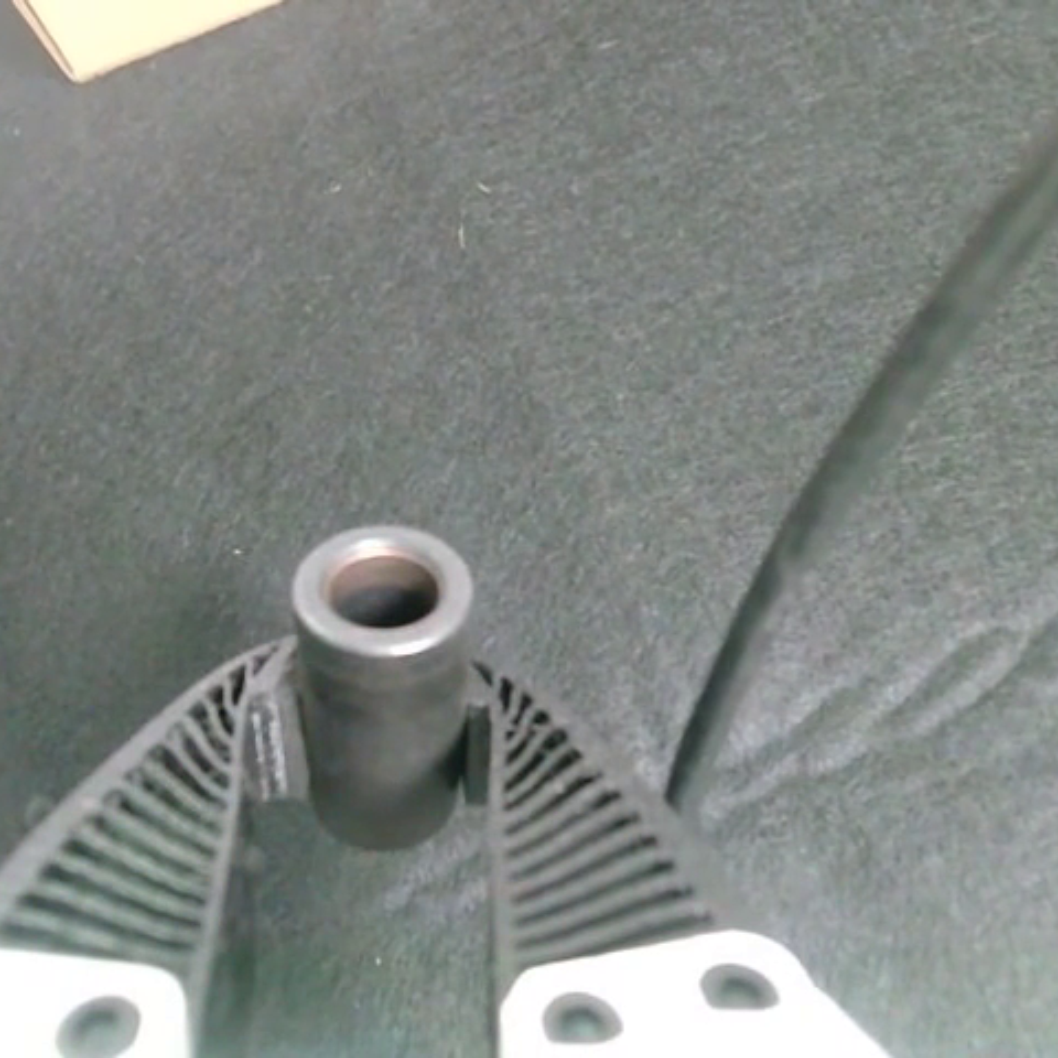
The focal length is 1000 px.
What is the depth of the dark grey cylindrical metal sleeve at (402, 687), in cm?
10.8
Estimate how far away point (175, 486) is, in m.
0.19
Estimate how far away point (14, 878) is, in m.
0.09
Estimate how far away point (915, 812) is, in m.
0.15
